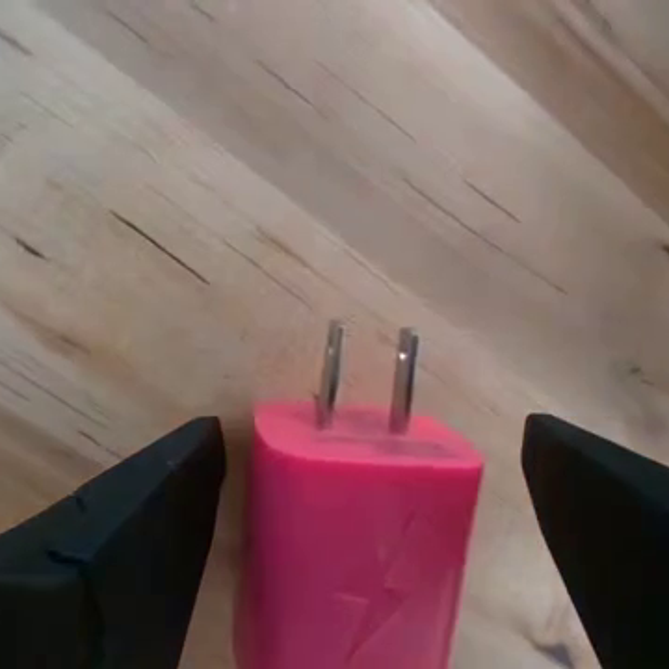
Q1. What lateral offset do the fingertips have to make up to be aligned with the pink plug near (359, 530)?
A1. 0.006 m left, roughly.

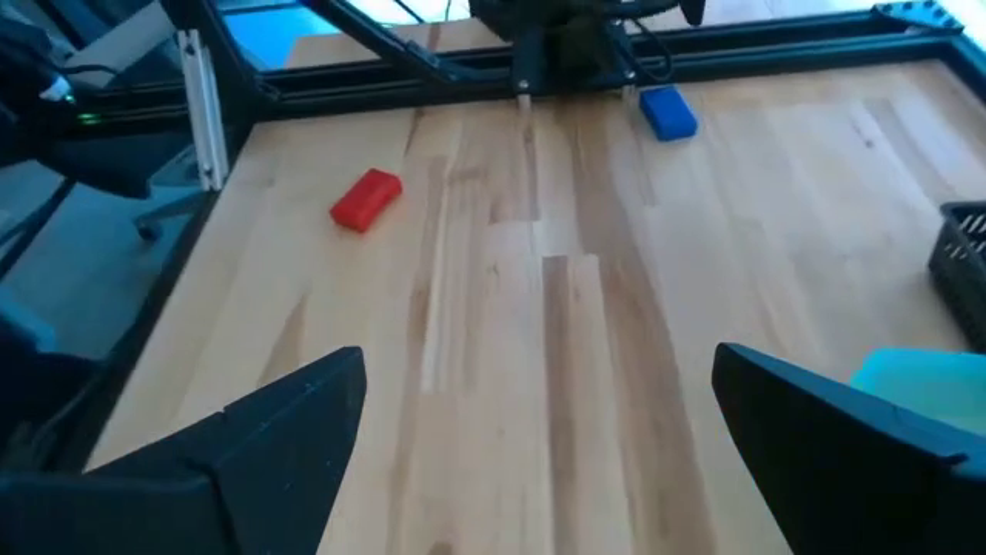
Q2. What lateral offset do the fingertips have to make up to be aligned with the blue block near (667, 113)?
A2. 0.143 m right, roughly.

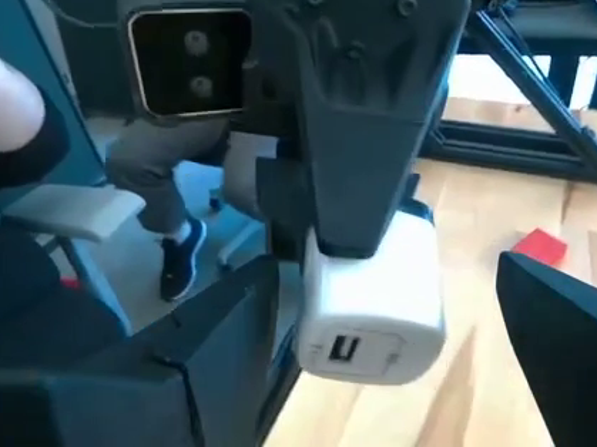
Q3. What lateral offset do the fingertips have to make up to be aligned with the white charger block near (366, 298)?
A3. 0.008 m left, roughly.

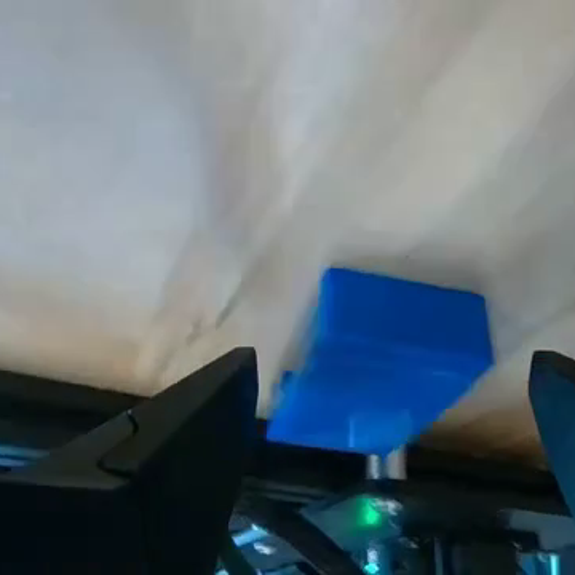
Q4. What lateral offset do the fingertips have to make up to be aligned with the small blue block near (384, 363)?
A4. 0.003 m left, roughly.

